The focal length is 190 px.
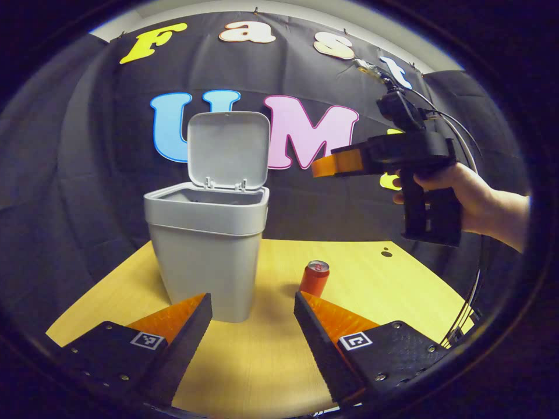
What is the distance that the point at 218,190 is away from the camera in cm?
40.9

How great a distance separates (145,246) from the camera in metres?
0.553

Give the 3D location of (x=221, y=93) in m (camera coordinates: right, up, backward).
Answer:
(-0.181, 0.463, -0.506)

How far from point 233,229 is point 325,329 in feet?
0.621

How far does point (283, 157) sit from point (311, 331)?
0.607 meters

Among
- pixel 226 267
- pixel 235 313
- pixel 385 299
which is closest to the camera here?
pixel 226 267

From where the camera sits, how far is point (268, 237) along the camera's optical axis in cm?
76.1

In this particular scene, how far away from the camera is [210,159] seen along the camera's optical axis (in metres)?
0.398

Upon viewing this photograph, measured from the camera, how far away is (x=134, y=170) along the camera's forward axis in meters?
0.549

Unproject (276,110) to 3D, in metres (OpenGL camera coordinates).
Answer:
(0.003, 0.388, -0.559)

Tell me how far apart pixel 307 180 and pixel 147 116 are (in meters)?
0.673

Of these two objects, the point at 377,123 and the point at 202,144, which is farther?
the point at 377,123

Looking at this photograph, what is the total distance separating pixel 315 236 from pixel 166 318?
2.423 feet

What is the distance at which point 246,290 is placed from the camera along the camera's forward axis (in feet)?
0.997

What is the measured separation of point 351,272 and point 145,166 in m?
0.870

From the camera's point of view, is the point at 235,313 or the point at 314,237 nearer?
the point at 235,313

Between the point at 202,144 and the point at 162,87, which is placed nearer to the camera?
the point at 202,144

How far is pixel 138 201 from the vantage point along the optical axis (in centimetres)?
59.6

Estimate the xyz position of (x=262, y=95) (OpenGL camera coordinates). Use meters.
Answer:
(-0.043, 0.451, -0.534)

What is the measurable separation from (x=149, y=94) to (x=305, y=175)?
2.322 feet

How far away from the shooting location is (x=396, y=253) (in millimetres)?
729

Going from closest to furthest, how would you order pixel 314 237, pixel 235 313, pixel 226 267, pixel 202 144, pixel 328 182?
pixel 226 267 < pixel 235 313 < pixel 202 144 < pixel 328 182 < pixel 314 237

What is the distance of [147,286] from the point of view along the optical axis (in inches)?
14.32
